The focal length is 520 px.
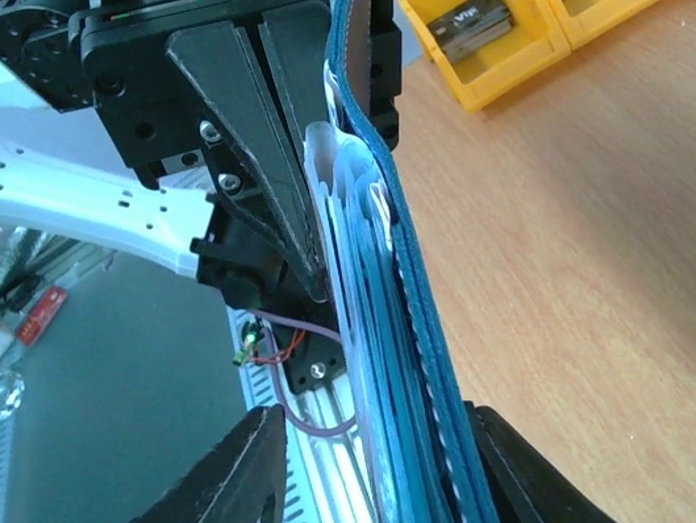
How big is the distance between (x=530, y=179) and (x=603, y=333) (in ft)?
0.55

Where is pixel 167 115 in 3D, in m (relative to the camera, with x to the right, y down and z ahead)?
(-0.057, -0.046, 0.163)

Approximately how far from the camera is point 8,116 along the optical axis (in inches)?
24.69

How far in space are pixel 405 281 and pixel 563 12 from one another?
0.52 meters

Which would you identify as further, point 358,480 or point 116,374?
point 116,374

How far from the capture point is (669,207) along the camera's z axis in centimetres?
41.2

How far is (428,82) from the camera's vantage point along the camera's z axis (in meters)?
0.62

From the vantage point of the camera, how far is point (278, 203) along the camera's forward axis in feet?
0.42

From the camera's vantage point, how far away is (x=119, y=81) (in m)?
0.15

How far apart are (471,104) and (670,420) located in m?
0.34

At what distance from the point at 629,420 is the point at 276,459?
1.188ft

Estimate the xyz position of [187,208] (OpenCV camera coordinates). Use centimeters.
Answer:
(-13.1, -4.3, 42.6)

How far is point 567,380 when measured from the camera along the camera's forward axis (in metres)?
0.39

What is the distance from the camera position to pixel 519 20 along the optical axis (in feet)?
1.88

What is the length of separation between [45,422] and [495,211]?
59.3cm

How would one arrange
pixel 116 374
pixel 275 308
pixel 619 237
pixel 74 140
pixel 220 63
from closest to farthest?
1. pixel 220 63
2. pixel 619 237
3. pixel 275 308
4. pixel 116 374
5. pixel 74 140

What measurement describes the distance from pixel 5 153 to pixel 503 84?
44.9cm

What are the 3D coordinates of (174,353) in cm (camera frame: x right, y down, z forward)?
(-19.8, 10.5, 60.2)

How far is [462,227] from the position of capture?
1.640 feet

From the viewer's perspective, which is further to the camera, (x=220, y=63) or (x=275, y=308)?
(x=275, y=308)

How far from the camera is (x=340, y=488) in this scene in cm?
43.1

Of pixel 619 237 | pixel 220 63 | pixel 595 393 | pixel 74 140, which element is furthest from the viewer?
pixel 74 140
